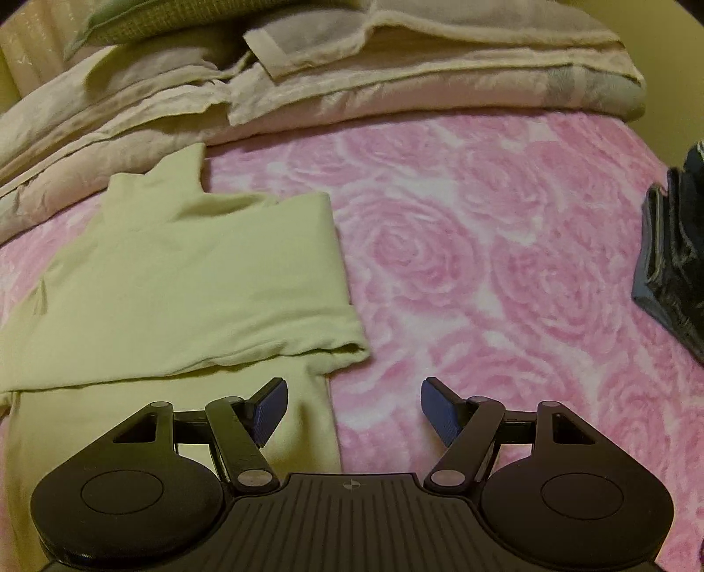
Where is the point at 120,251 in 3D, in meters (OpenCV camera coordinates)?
(-0.246, -0.058, 0.286)

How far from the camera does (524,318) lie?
22.3 cm

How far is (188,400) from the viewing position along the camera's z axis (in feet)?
0.647

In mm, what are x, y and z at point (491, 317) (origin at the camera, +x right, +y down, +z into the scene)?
(103, 9, 225)

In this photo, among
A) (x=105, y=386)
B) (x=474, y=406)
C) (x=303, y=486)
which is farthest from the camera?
(x=105, y=386)

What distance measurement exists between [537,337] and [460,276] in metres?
0.076

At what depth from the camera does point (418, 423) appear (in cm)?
19.1

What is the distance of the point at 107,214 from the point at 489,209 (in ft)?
1.444

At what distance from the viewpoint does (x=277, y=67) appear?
0.281 meters

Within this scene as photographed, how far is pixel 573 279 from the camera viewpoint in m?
0.238

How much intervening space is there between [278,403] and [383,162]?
0.935ft

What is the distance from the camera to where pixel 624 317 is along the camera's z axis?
8.46 inches

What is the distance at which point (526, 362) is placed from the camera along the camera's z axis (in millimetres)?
205

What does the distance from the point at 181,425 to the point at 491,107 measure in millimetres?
512

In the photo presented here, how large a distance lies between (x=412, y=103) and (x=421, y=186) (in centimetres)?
14.1

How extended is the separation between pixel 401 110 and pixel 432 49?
3.69 inches

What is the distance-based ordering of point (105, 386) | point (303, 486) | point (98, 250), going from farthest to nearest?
point (98, 250) → point (105, 386) → point (303, 486)

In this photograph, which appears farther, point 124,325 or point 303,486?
point 124,325

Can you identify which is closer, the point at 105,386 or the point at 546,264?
the point at 105,386

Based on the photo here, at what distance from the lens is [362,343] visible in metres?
0.207

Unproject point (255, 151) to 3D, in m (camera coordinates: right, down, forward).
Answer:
(-0.110, -0.180, 0.344)

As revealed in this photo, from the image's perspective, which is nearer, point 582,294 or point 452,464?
point 452,464

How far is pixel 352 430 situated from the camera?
0.190m
